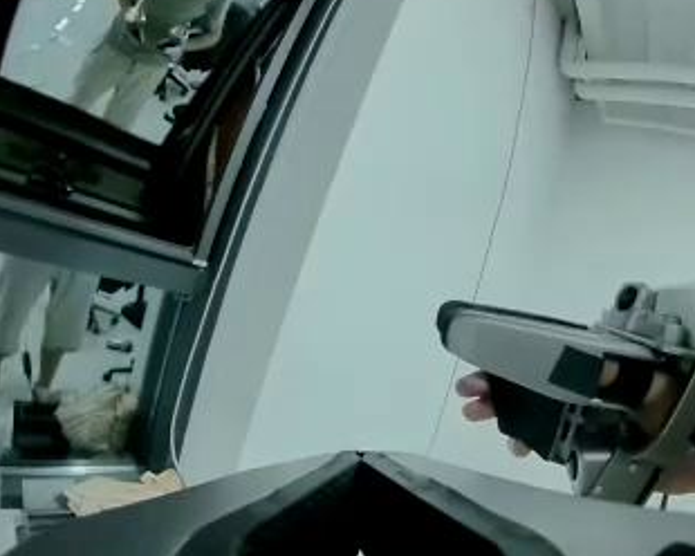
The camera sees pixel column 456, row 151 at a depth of 867 mm.
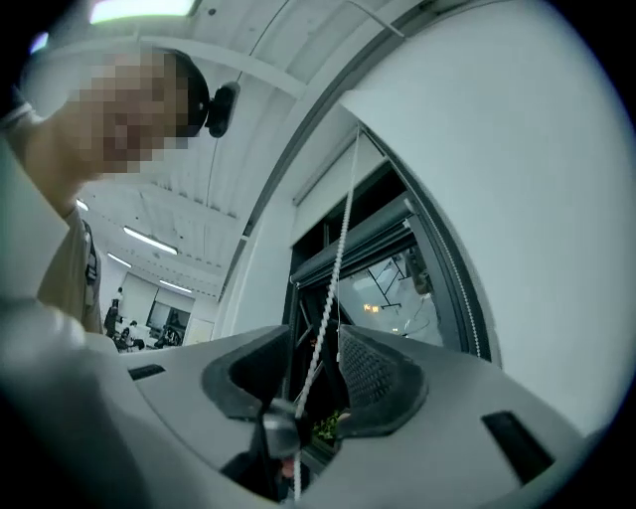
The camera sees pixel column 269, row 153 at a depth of 1039 mm.
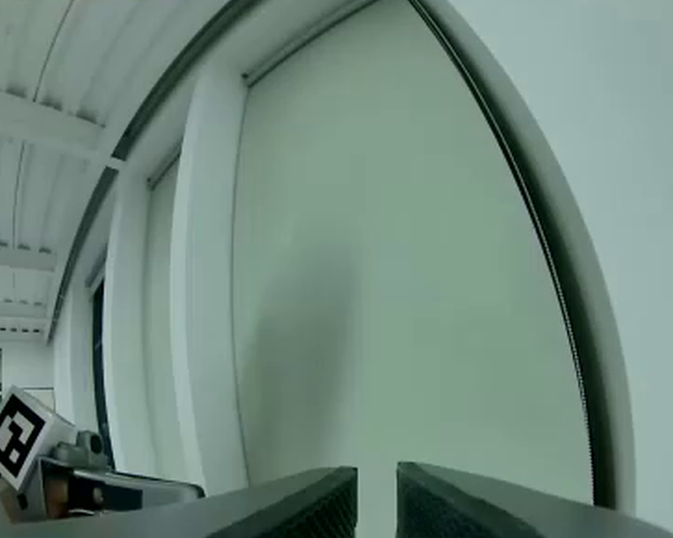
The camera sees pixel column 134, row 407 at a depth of 1120 mm.
